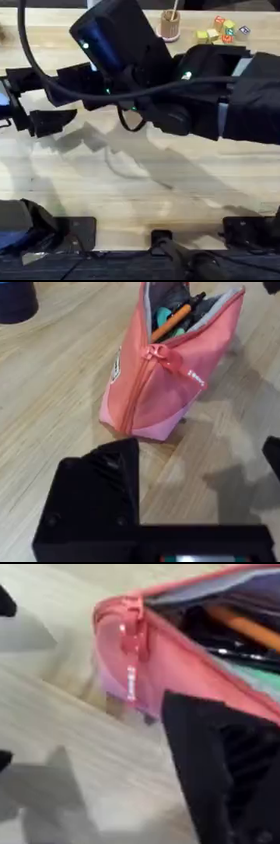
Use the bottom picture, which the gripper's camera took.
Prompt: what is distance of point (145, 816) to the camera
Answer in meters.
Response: About 0.356 meters

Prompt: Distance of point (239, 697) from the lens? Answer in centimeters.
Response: About 28.0 centimeters

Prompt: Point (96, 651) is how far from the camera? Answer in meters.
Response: About 0.351 meters

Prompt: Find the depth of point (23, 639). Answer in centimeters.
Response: About 39.6 centimeters

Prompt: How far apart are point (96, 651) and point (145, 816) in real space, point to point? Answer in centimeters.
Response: About 12.3 centimeters

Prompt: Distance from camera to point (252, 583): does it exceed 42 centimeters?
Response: Nope

